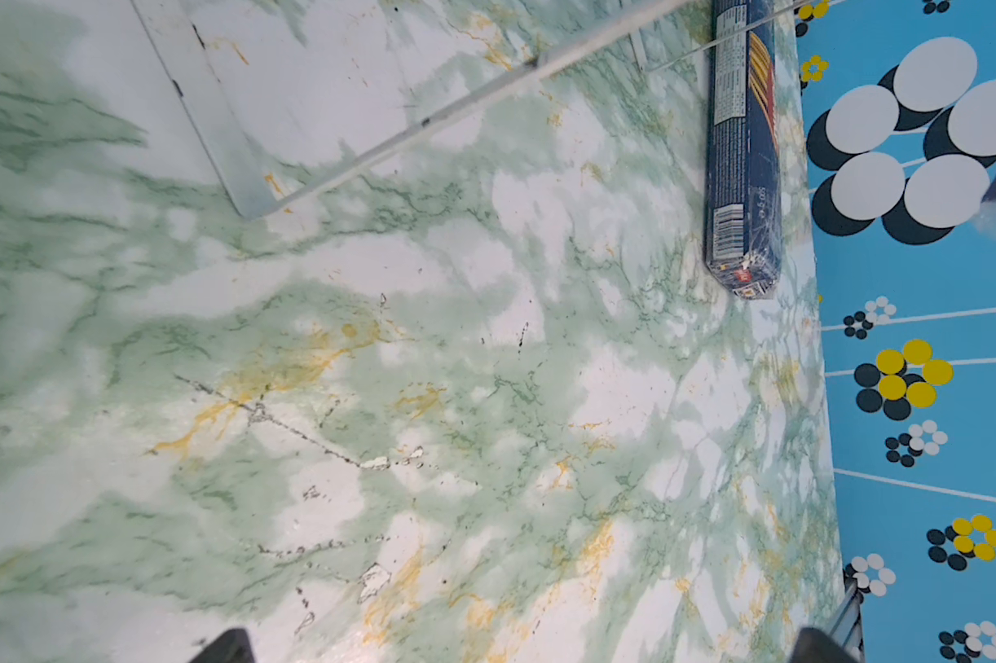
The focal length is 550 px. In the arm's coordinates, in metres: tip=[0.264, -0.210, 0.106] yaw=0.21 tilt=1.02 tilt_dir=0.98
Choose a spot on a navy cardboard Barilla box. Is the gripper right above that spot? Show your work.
Navy cardboard Barilla box: at (742, 230)
Spot straight below the gripper: (259, 574)
Error right in the picture ≈ 0.313 m
Error up in the picture ≈ 0.172 m
Picture right, in the arm's axes = (cos(yaw), sin(yaw)) = (cos(0.21), sin(0.21)) = (0.978, 0.208)
Picture up, in the arm's axes = (-sin(yaw), cos(yaw)) = (-0.208, 0.978)
Move = error right × picture right + error up × picture up = 0.313 × (0.978, 0.208) + 0.172 × (-0.208, 0.978) = (0.270, 0.233) m
Target = tip + move = (0.264, -0.210) + (0.270, 0.233) = (0.534, 0.023) m
Distance to move = √(0.270² + 0.233²) = 0.357 m
Lined up (within 0.02 m)? 0.357 ≥ 0.02, so no
